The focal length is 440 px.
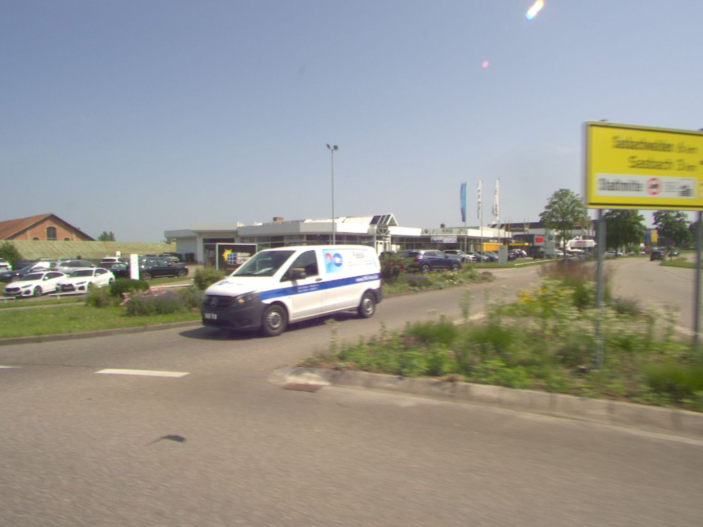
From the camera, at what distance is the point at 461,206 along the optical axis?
140 ft

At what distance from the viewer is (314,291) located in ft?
32.6

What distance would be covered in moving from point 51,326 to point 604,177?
37.2 ft

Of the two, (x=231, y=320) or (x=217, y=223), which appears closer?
(x=231, y=320)

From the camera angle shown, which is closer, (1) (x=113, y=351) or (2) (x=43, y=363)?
(2) (x=43, y=363)

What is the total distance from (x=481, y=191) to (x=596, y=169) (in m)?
39.0

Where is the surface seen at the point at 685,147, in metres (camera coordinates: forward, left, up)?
(5.86, -4.35, 1.45)

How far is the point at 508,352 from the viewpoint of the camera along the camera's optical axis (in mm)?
6559

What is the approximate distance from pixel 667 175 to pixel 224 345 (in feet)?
24.0

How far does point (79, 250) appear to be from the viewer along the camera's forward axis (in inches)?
2856

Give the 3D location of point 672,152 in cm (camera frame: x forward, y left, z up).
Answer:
(577, -413, 137)

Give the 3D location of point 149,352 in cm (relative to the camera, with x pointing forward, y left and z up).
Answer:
(758, 355, -150)

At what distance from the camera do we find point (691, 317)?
10955 mm

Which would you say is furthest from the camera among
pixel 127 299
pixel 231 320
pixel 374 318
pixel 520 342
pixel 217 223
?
pixel 217 223

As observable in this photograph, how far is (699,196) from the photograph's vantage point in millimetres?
5934

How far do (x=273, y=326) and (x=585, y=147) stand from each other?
20.7 ft

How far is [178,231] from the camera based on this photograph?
72.3 m

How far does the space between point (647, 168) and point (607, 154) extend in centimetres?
67

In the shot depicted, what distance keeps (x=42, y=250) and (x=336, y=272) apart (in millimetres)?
75668

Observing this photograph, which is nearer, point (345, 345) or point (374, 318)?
point (345, 345)

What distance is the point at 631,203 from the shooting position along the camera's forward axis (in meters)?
5.53

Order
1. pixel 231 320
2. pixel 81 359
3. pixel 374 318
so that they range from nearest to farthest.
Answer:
pixel 81 359 < pixel 231 320 < pixel 374 318

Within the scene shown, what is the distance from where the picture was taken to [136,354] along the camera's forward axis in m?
7.45
